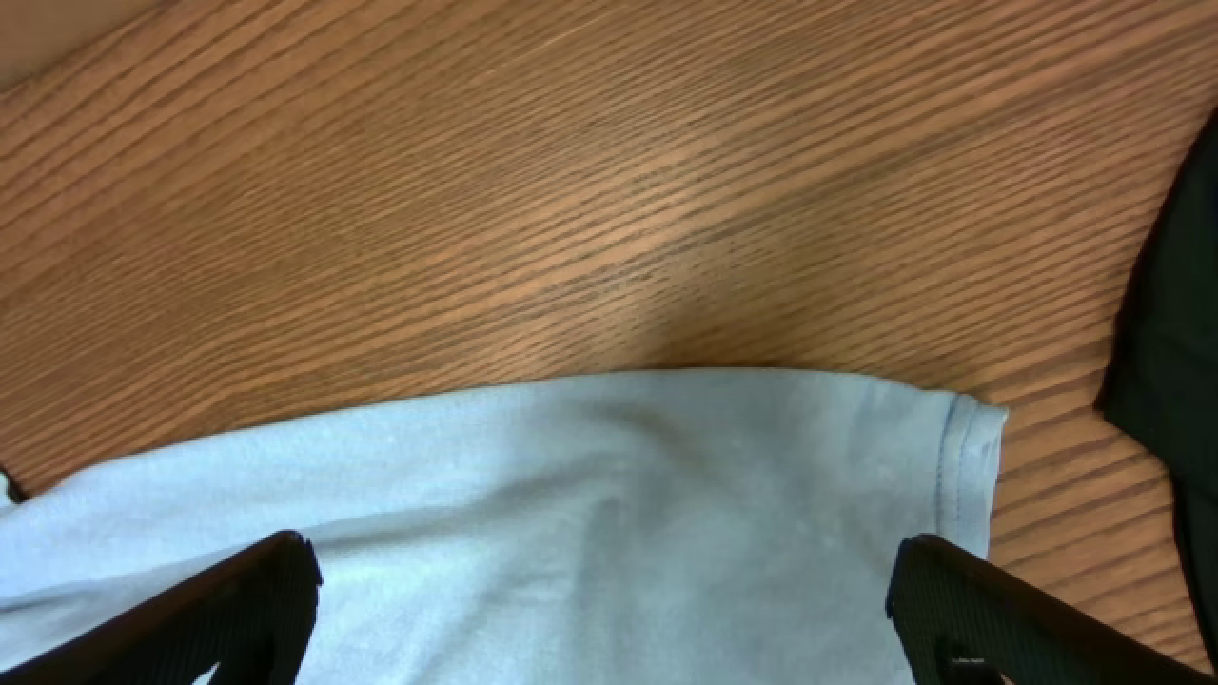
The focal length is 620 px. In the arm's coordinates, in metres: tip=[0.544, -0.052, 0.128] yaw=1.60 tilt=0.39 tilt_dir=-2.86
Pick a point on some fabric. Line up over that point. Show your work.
Fabric: pixel (619, 526)
Where the gripper would land: (641, 417)
Error right in the image: about -0.008 m
Error up in the image: about -0.040 m
Image right, in the arm's axes = (cos(yaw), sin(yaw)) = (cos(1.60), sin(1.60)) = (-0.029, 1.000)
Image up, in the arm's axes = (-sin(yaw), cos(yaw)) = (-1.000, -0.029)
Move = error right * image right + error up * image up = -0.008 * (-0.029, 1.000) + (-0.040) * (-1.000, -0.029) = (0.040, -0.007) m
New position = tip + move = (0.544, -0.052) + (0.040, -0.007) = (0.584, -0.059) m
Distance to move = sqrt(0.040^2 + (-0.007)^2) = 0.041 m
Lined up before moving (within 0.02 m)? 0.041 >= 0.02, so no
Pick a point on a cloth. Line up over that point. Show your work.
Cloth: pixel (1161, 381)
Where the gripper would land: (641, 417)
Error right in the image: about 0.165 m
Error up in the image: about 0.017 m
Image right, in the arm's axes = (cos(yaw), sin(yaw)) = (cos(1.60), sin(1.60)) = (-0.029, 1.000)
Image up, in the arm's axes = (-sin(yaw), cos(yaw)) = (-1.000, -0.029)
Move = error right * image right + error up * image up = 0.165 * (-0.029, 1.000) + 0.017 * (-1.000, -0.029) = (-0.022, 0.165) m
New position = tip + move = (0.544, -0.052) + (-0.022, 0.165) = (0.522, 0.113) m
Distance to move = sqrt((-0.022)^2 + 0.165^2) = 0.166 m
Lined up before moving (within 0.02 m)? 0.166 >= 0.02, so no
